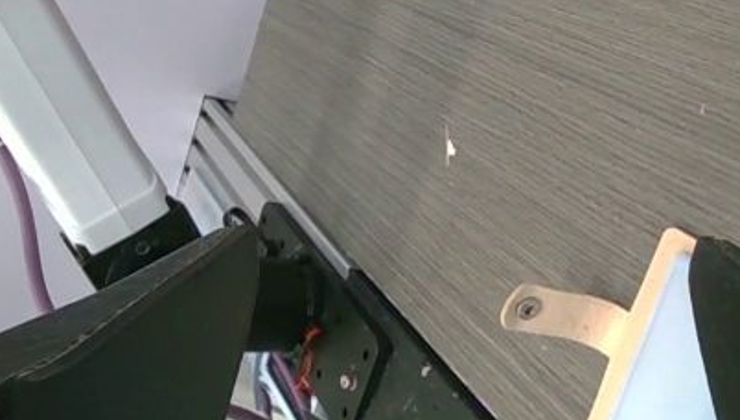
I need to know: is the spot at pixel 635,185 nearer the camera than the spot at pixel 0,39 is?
yes
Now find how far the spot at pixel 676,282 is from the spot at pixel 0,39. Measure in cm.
32.8 cm
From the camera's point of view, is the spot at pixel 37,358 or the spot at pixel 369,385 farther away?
the spot at pixel 369,385
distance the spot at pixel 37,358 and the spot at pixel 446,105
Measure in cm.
37.1 cm
